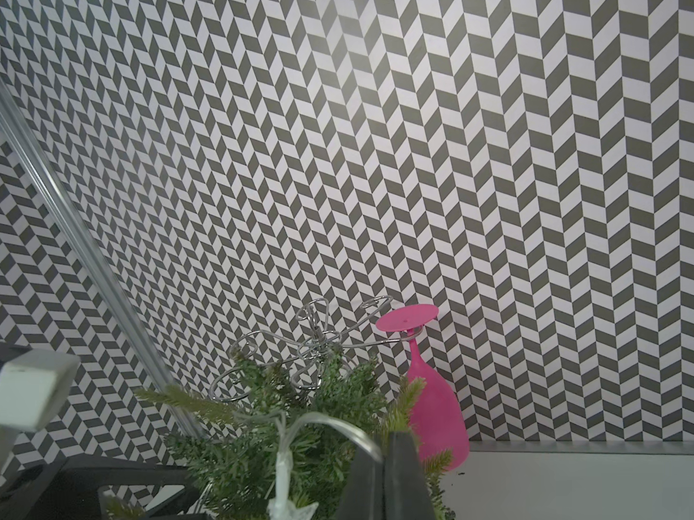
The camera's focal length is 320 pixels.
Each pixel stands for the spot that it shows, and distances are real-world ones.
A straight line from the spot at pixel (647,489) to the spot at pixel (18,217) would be 115.7 cm long.
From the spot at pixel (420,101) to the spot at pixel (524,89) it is 11.5 cm.
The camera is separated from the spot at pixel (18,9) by 56.4 cm.
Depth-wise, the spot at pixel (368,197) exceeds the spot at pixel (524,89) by 11.4 cm.
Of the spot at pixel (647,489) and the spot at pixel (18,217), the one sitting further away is the spot at pixel (18,217).
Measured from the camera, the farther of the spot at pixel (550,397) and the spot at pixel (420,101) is the spot at pixel (550,397).
